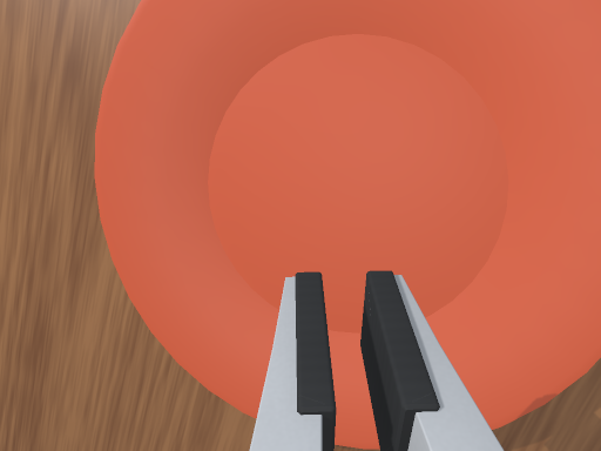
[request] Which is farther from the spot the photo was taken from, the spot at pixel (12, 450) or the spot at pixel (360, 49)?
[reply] Comparing how far the spot at pixel (12, 450) and the spot at pixel (360, 49) are from the camera, the farther is the spot at pixel (12, 450).
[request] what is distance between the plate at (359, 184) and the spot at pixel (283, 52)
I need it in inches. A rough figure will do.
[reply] The 3D distance between the plate at (359, 184) and the spot at pixel (283, 52) comes to 2 in.
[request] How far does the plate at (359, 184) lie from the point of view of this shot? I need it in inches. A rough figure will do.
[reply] The plate at (359, 184) is at a depth of 6 in.
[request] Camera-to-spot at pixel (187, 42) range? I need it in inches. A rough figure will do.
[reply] Measured from the camera, the spot at pixel (187, 42) is 6 in away.
